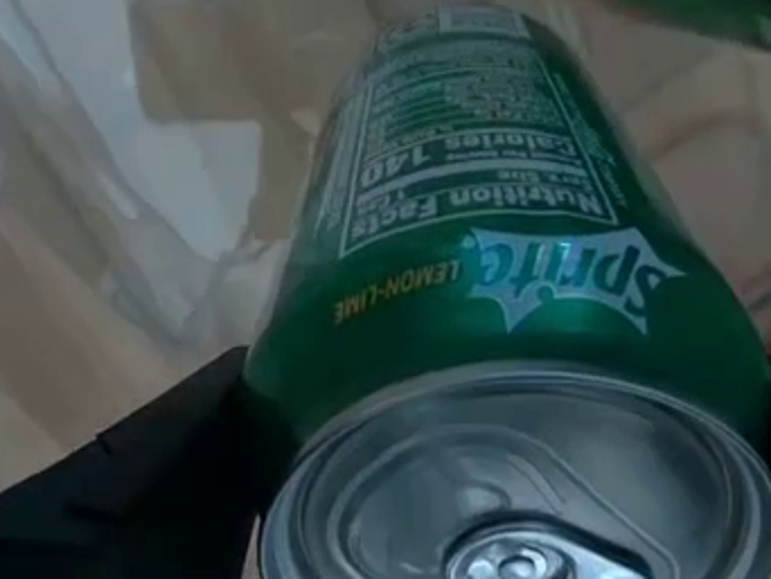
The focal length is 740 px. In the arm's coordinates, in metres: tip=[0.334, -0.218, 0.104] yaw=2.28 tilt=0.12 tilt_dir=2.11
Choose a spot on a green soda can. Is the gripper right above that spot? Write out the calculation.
Green soda can: at (512, 294)
Going straight down, the gripper lands at: (477, 377)
Offset right in the image: about -0.004 m
Offset up in the image: about 0.029 m
Image right, in the arm's axes = (cos(yaw), sin(yaw)) = (cos(2.28), sin(2.28)) = (-0.651, 0.759)
Image up, in the arm's axes = (-sin(yaw), cos(yaw)) = (-0.759, -0.651)
Move = offset right * image right + offset up * image up = -0.004 * (-0.651, 0.759) + 0.029 * (-0.759, -0.651) = (-0.019, -0.022) m
Goal = tip + move = (0.334, -0.218) + (-0.019, -0.022) = (0.315, -0.240) m
Distance to move = sqrt((-0.019)^2 + (-0.022)^2) = 0.029 m
Lined up (within 0.02 m)? 0.029 >= 0.02, so no
